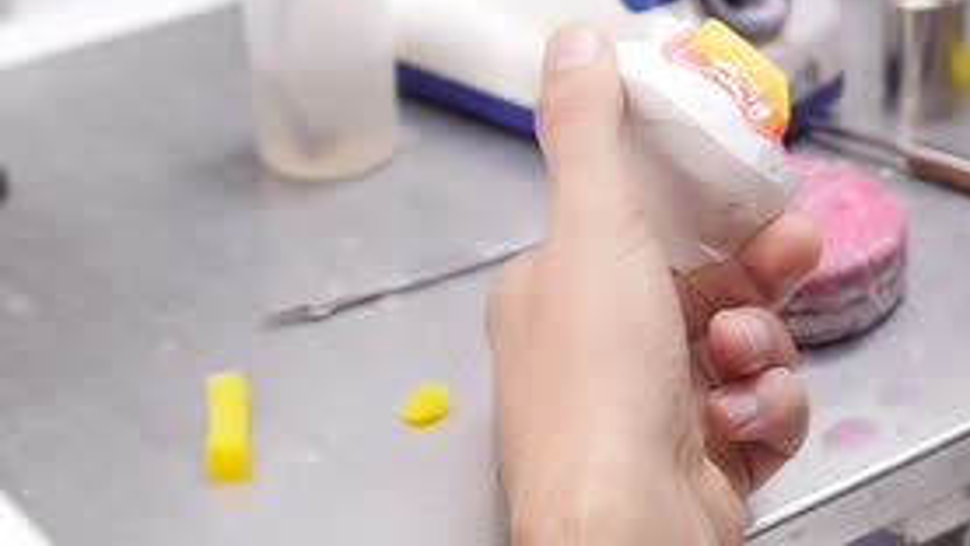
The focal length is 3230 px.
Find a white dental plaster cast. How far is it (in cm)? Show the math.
Location: (698, 159)
Edge pixels: (639, 43), (744, 243)
Apparent span = √((744 - 639)² + (243 - 43)²) = 226 px
True span ≈ 6.1 cm
Depth = focal length · true span / apparent span = 3230 · 6.1 / 226 = 87.2 cm
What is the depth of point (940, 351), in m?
0.959
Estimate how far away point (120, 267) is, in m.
1.004
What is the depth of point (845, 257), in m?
0.955
